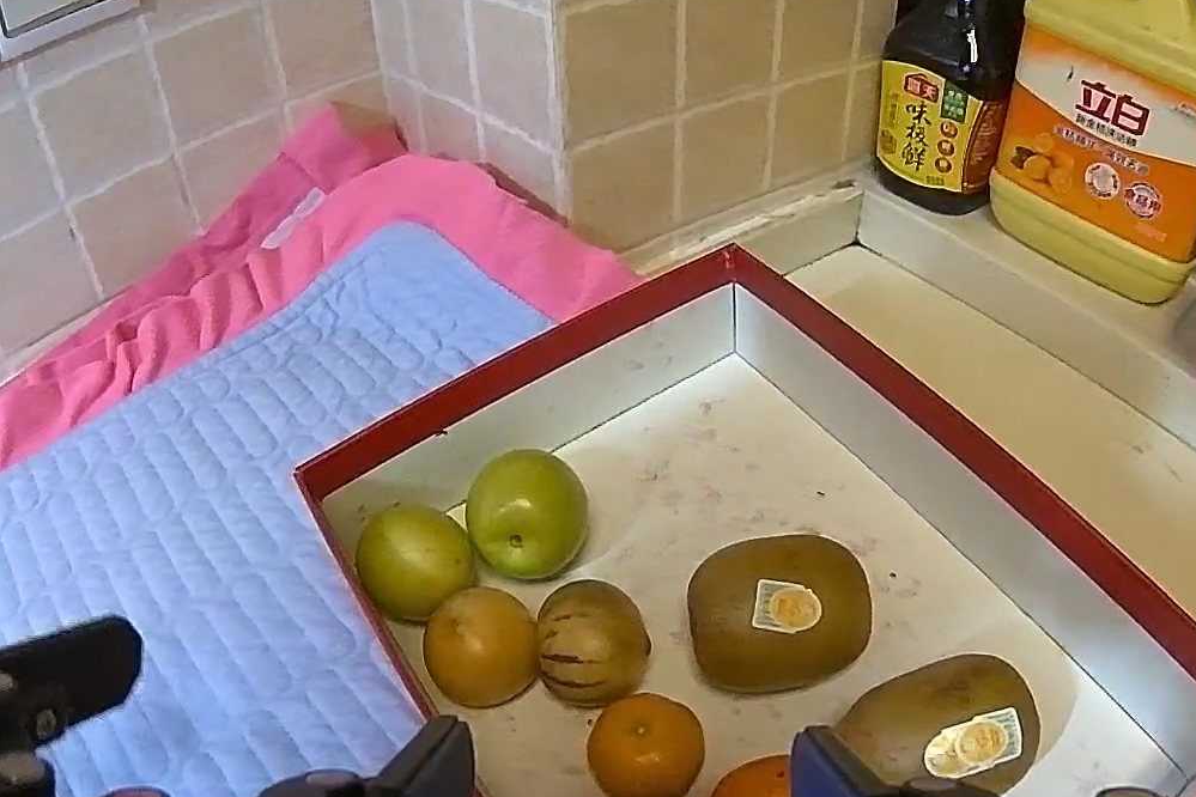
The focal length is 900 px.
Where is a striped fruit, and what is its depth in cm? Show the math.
Position in the image: (592, 643)
Endpoints: (594, 580), (594, 707)
Apparent size = 707 − 580 = 127 px
Physical size ≈ 4.6 cm
Depth = focal length × physical size / apparent size = 900 × 4.6 / 127 = 32.6 cm
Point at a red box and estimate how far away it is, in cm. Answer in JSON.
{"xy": [751, 457], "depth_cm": 40.2}
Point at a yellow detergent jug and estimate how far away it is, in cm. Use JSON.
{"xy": [1128, 122], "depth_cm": 41.9}
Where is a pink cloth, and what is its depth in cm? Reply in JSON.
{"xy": [344, 182], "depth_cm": 49.4}
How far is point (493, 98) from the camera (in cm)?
43.5
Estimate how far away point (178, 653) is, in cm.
35.1
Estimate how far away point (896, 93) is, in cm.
51.3
